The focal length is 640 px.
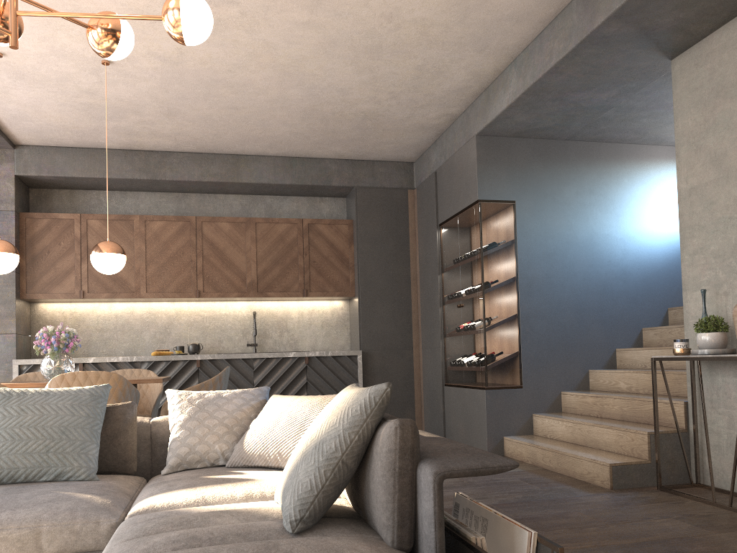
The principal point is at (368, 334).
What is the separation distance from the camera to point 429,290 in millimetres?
6687

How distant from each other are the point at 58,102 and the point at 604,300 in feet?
16.3

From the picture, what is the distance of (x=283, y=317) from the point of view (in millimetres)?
7222

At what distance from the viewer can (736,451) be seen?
10.8 ft

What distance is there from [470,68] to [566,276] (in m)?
1.95

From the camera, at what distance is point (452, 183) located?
6.03m

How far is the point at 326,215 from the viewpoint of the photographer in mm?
7390

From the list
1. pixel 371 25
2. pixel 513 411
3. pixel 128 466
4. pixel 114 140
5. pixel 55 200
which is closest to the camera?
pixel 128 466

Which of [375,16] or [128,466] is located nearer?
[128,466]

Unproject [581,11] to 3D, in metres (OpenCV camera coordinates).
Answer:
(1.30, -1.97, 3.87)

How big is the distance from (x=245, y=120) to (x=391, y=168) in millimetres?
1901

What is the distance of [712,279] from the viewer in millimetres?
3866

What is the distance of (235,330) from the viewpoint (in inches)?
279

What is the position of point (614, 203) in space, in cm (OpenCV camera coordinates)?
(223, -119, 576)

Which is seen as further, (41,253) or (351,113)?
(41,253)

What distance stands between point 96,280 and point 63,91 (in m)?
1.99

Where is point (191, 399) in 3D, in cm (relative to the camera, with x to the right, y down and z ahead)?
(-86, 31, 307)

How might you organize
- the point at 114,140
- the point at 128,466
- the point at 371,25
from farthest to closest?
the point at 114,140, the point at 371,25, the point at 128,466

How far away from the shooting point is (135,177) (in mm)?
6456

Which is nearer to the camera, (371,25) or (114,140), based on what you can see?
(371,25)

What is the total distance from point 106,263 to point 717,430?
4124mm

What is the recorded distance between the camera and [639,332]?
227 inches

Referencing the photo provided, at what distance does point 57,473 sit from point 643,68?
4273 mm
